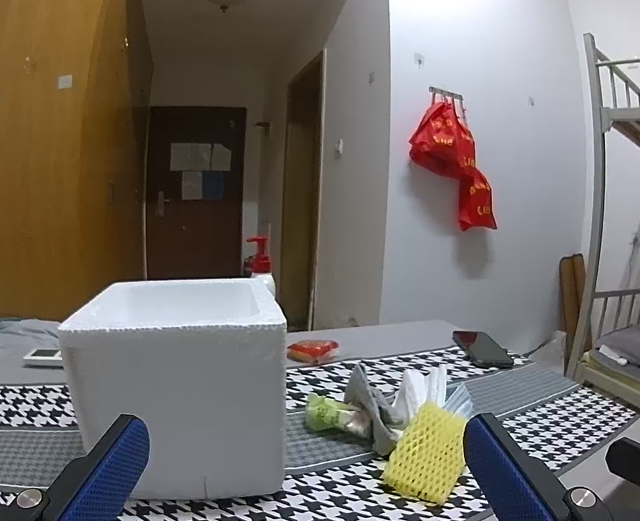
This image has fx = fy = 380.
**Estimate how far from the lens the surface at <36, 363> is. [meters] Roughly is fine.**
The depth of the surface at <36, 363> is 0.48 m.

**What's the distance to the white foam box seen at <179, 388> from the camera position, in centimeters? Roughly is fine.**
The depth of the white foam box seen at <179, 388> is 25 cm.

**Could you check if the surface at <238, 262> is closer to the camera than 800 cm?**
yes

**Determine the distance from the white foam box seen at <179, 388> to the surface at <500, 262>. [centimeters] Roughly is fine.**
Straight-line distance, the white foam box seen at <179, 388> to the surface at <500, 262>: 196 cm.

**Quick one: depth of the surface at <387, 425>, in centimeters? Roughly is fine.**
The depth of the surface at <387, 425> is 39 cm.

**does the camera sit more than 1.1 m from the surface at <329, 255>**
yes

